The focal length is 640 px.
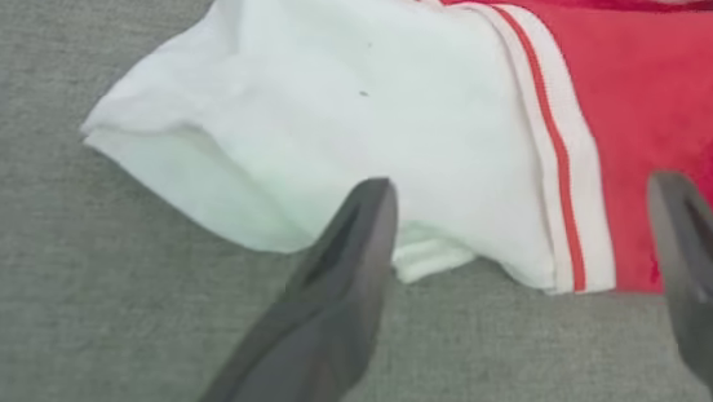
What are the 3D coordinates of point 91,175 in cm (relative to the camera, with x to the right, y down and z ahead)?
(-6.2, -0.7, 17.6)

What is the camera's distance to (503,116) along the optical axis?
0.17 m

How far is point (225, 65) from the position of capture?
0.547 feet

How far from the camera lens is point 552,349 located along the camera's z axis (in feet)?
0.58

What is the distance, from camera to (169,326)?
16.6cm

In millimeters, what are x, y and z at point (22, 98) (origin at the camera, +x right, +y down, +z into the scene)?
(-81, -27, 181)

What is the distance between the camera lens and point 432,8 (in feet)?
0.57

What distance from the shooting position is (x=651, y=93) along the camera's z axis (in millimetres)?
172

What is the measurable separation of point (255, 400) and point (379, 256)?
0.094ft

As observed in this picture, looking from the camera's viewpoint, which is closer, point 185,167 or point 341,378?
point 341,378

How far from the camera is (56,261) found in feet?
0.55

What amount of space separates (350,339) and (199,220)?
0.09 meters

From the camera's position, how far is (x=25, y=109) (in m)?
0.18

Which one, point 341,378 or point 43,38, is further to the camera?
point 43,38

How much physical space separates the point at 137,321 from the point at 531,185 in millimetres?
97

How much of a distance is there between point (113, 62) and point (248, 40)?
43 mm

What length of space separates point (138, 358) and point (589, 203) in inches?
4.41

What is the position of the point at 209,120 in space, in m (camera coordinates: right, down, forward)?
(-0.032, -0.019, 0.156)

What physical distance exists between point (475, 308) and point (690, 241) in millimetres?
98

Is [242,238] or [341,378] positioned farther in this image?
[242,238]

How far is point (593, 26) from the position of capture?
0.18m
